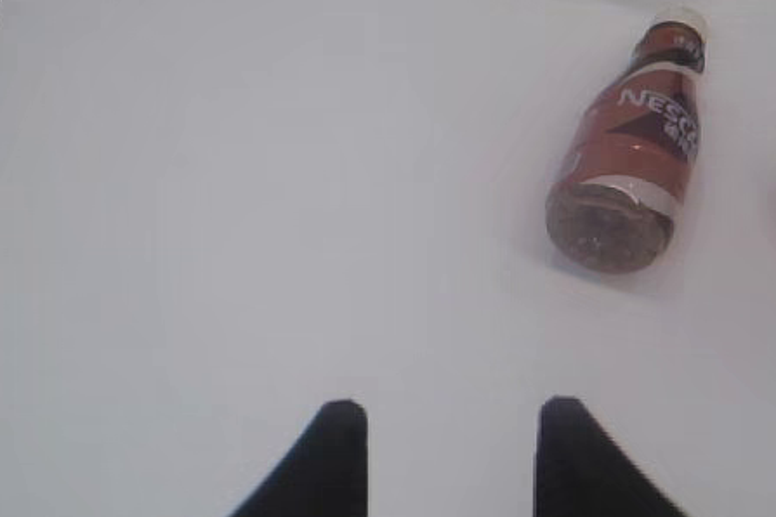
With 0.35 metres more along my pointing direction, would I still be short of the coffee? (yes/no)
=> No
To grab the coffee, do I steer left or right?
=> Right
